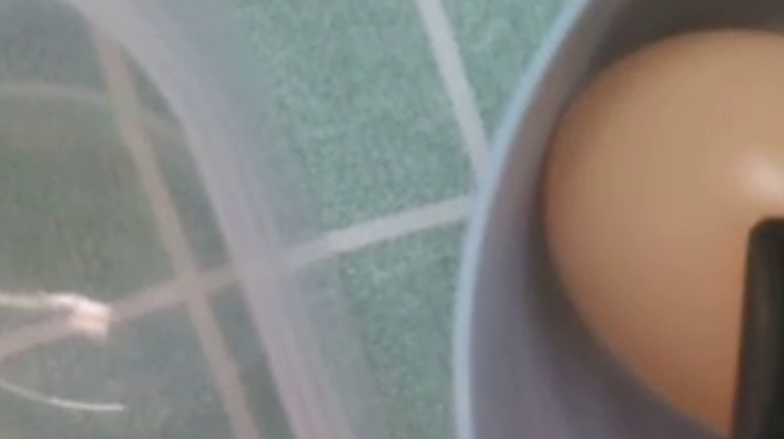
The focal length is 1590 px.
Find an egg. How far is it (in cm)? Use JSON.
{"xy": [712, 134], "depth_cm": 14.9}
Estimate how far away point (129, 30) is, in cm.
18.1
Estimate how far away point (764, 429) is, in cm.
8.3
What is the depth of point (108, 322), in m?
0.188
